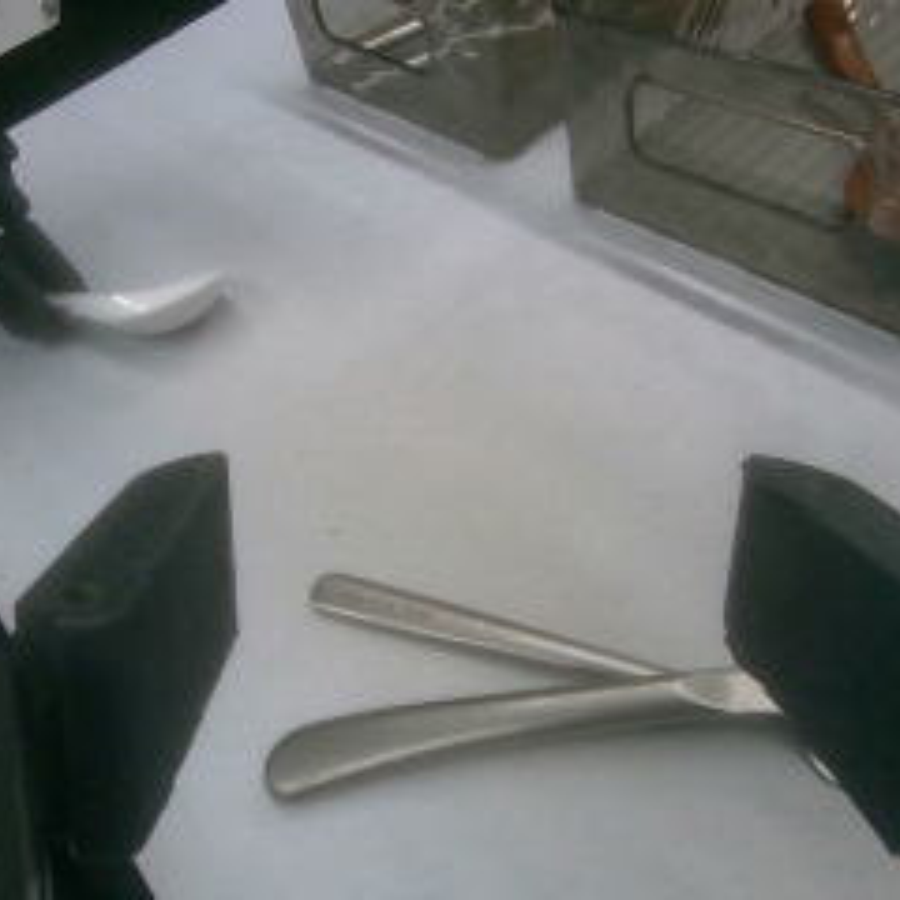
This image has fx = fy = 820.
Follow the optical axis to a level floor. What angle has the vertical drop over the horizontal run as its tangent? Approximately 52°.
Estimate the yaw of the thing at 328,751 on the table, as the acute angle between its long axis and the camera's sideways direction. Approximately 6°.
